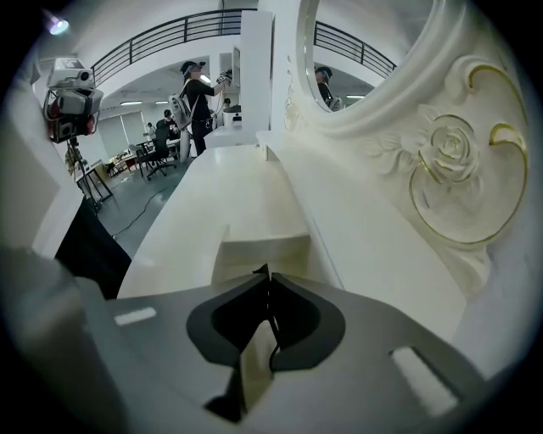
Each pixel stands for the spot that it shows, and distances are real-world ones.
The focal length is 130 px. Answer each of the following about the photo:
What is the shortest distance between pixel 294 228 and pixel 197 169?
0.430m

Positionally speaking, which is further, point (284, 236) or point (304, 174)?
point (304, 174)

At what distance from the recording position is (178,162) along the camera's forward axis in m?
2.430

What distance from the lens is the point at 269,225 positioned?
0.787ft

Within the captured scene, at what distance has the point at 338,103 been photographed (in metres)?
0.236

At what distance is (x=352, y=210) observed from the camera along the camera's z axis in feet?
0.455

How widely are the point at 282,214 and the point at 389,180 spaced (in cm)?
19.3

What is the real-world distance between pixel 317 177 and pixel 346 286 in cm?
16.2

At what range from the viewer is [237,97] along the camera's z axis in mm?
1739

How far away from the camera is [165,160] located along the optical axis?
2.343 metres

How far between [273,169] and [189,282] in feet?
1.262

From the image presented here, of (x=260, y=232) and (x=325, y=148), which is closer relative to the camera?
(x=260, y=232)

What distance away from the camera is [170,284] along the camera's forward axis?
0.489 feet

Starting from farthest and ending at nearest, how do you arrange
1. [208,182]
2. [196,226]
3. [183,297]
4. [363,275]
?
[208,182] → [196,226] → [363,275] → [183,297]

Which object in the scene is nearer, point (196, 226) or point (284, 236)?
point (284, 236)

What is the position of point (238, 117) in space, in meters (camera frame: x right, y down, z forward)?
(-0.561, -1.638, 1.820)

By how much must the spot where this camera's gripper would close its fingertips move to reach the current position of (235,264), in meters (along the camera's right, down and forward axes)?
(-0.043, 0.016, 0.058)

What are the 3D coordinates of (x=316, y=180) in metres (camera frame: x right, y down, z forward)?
(0.069, -0.052, 0.189)

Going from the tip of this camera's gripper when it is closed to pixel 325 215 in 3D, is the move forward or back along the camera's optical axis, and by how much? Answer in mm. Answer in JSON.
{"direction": "forward", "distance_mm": 30}

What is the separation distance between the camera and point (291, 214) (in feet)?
0.855

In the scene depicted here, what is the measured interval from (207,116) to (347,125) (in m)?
1.529

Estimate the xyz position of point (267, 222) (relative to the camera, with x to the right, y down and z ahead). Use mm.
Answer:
(-9, 15, 245)

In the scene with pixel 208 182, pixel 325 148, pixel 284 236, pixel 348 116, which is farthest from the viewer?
pixel 208 182

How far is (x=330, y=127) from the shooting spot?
0.230m

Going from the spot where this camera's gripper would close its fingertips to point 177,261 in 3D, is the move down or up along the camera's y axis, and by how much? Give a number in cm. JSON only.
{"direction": "down", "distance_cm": 2.5}

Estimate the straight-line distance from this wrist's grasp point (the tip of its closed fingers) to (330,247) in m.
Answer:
0.064

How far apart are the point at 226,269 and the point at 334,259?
0.139 m
